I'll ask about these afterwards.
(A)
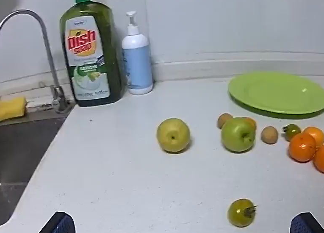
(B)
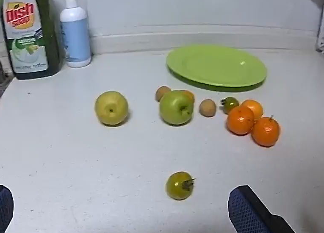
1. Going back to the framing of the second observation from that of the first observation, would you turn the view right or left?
Right.
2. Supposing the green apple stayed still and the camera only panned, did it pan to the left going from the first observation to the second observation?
No.
